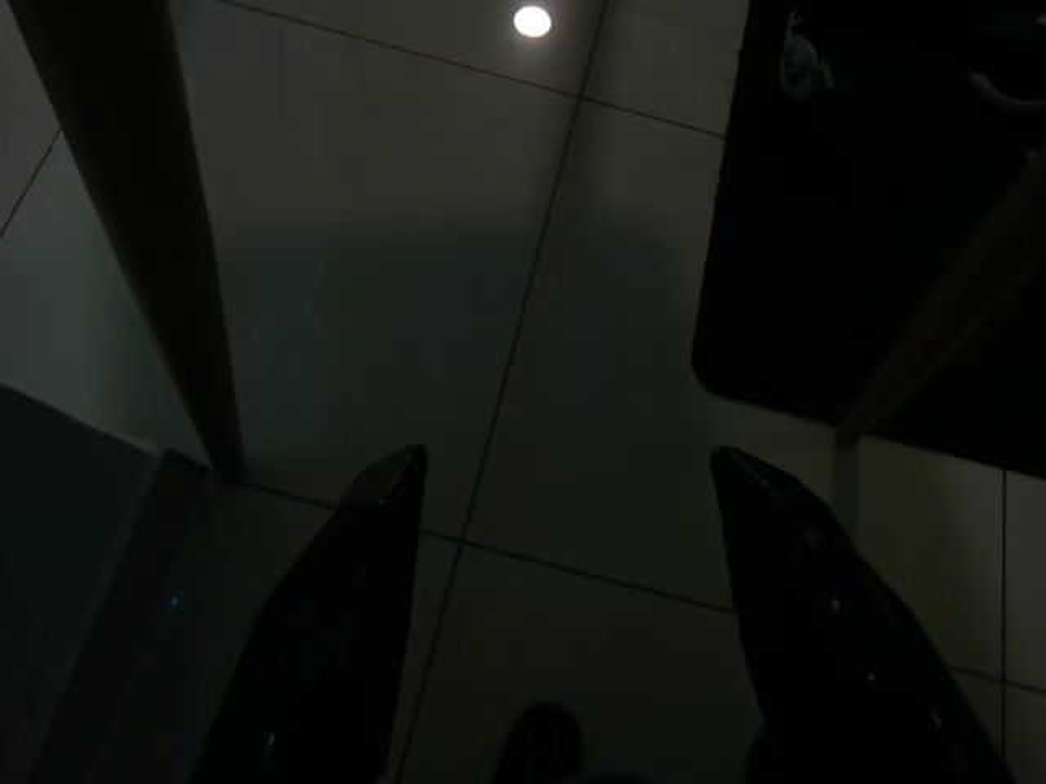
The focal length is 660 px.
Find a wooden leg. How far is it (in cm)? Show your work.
Pixel: (997, 265)
Opposite edges: (934, 289), (982, 325)
Size in pixels = √((982 − 934)² + (325 − 289)²) = 60 px
True size ≈ 4.6 cm
Depth = focal length × true size / size in pixels = 660 × 4.6 / 60 = 50.6 cm
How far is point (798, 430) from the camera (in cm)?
78.4
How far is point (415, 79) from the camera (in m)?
0.891
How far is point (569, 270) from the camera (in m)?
0.828
